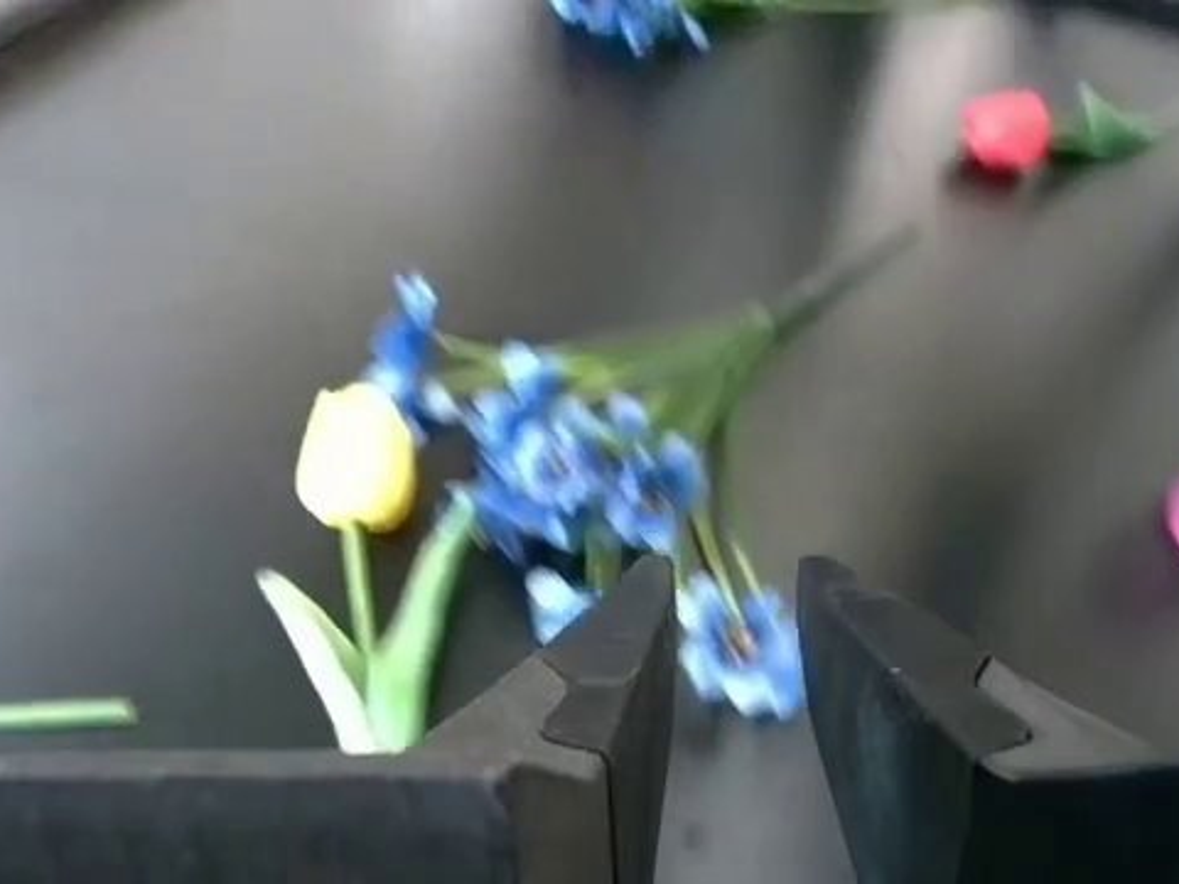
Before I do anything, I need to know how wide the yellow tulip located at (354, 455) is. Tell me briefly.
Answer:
The yellow tulip located at (354, 455) measures 0.039 meters across.
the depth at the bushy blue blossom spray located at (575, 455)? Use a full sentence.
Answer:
From the viewpoint of this photo, the bushy blue blossom spray located at (575, 455) is 0.257 meters away.
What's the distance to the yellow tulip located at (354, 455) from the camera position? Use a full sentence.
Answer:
The yellow tulip located at (354, 455) sits 0.270 meters from the camera.
